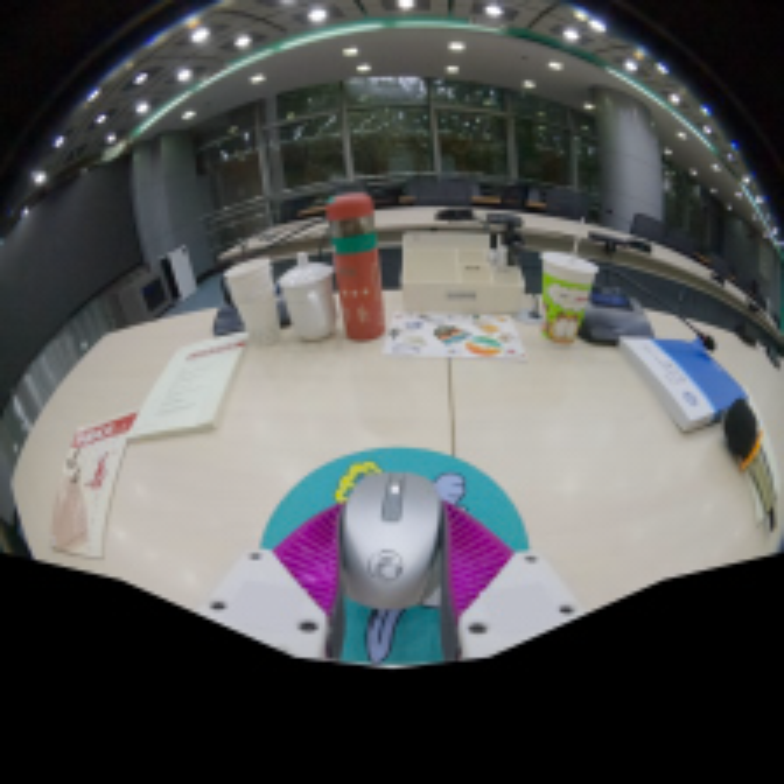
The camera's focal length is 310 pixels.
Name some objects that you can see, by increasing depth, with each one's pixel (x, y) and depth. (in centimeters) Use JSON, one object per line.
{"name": "teal mouse pad", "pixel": [407, 635], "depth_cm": 16.2}
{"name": "green paper cup", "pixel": [568, 281], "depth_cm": 35.3}
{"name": "red thermos bottle", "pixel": [351, 218], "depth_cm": 36.3}
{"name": "white notepad", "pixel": [190, 393], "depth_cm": 39.0}
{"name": "white lidded mug", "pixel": [306, 288], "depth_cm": 42.1}
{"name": "sticker sheet", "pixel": [467, 337], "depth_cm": 46.4}
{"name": "white paper cup", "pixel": [260, 316], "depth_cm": 46.9}
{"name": "beige storage box", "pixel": [442, 271], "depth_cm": 53.0}

